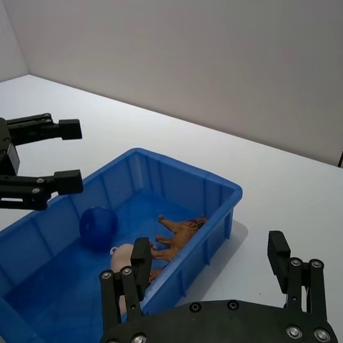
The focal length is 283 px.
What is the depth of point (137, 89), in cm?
67.4
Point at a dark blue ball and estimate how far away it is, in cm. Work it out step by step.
Location: (98, 227)
Edge pixels: (94, 251), (101, 207)
Size in the image = √((101 − 94)² + (251 − 207)²) = 45 px
Real size ≈ 5.6 cm
Depth = focal length × real size ÷ size in the image = 283 × 5.6 ÷ 45 = 35.2 cm
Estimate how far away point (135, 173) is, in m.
0.414
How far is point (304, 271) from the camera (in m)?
0.145
